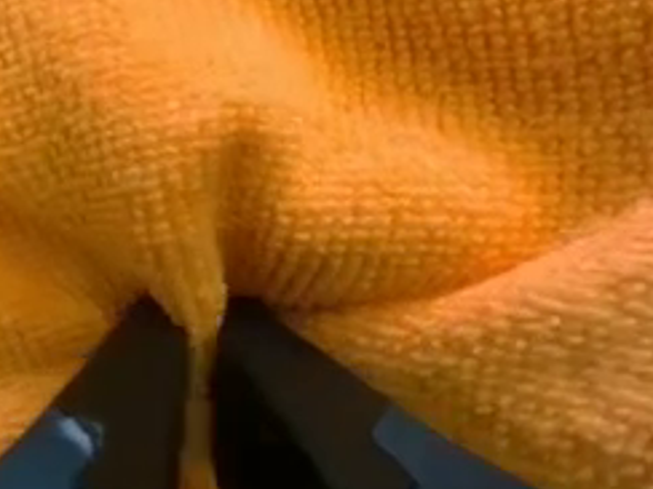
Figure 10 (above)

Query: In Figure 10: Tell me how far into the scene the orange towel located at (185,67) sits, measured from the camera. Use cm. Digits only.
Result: 9.7
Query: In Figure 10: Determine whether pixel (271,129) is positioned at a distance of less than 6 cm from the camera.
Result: No
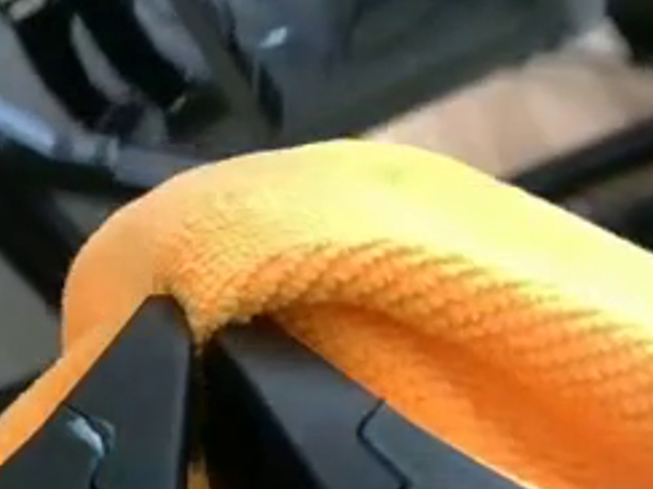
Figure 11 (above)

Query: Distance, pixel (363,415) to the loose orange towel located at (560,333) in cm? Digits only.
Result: 3.3
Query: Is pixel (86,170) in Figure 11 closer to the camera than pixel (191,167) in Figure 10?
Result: No
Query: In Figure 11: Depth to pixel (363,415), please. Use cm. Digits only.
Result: 7.7
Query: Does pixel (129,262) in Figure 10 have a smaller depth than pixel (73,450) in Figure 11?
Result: No
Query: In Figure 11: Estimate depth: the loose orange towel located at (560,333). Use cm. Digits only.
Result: 10.2
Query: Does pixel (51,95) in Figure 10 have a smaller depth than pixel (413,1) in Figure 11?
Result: Yes
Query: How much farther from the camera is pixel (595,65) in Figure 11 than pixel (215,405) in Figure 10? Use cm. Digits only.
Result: 52.0
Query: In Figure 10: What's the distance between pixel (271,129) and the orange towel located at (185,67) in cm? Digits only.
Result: 1.2
